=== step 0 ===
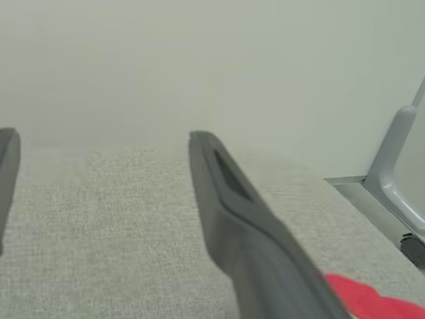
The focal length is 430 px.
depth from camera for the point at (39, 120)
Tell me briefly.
Somewhere near 60.9 centimetres.

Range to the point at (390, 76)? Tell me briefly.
83.0 centimetres or so.

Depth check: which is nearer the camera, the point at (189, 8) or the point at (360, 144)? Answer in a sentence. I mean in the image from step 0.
Pretty sure it's the point at (189, 8).

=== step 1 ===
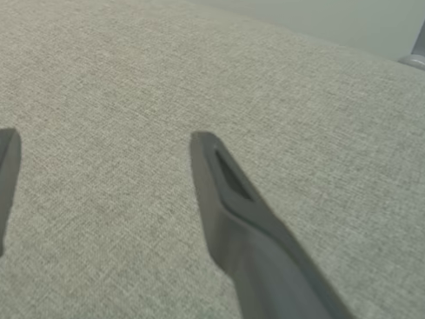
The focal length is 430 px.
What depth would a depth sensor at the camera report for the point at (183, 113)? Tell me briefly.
22.4 centimetres, roughly.

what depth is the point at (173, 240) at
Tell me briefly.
Looks like 16.9 centimetres.

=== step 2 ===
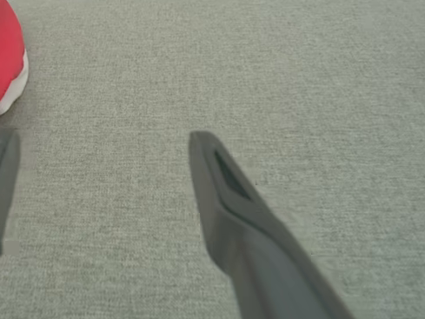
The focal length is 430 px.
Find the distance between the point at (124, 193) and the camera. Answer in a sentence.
I'd say 20.4 centimetres.

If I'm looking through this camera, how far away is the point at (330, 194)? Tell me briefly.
Looks like 21.7 centimetres.

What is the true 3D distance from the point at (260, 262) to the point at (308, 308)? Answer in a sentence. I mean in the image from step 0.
I'd say 1.0 centimetres.

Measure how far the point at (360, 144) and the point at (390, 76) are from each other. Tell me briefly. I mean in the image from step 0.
About 13.7 centimetres apart.

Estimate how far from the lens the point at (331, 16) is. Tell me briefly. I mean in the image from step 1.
Roughly 58.9 centimetres from the viewpoint.

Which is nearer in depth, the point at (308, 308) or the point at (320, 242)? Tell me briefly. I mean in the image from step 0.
The point at (308, 308), by the look of it.

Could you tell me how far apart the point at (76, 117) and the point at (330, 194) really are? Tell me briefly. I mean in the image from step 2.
About 13.2 centimetres, straight-line.

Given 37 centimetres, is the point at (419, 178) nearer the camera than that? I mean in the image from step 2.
Yes.

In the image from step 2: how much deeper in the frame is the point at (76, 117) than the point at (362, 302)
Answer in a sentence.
My estimate is 5.1 centimetres.

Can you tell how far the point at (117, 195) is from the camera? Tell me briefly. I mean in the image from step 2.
20.2 centimetres, roughly.

